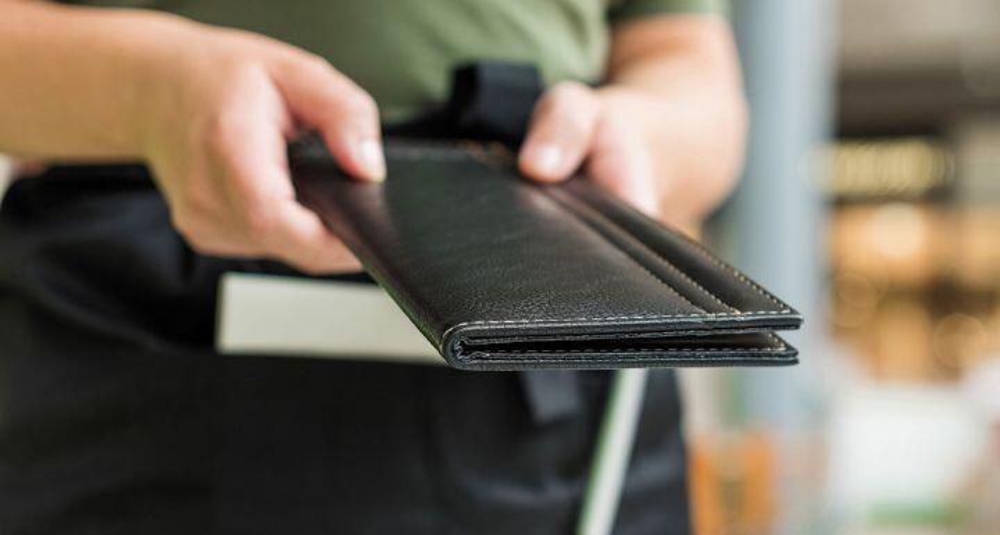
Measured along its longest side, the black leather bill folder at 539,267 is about 9.1 in.
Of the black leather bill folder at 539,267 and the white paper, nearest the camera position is the black leather bill folder.
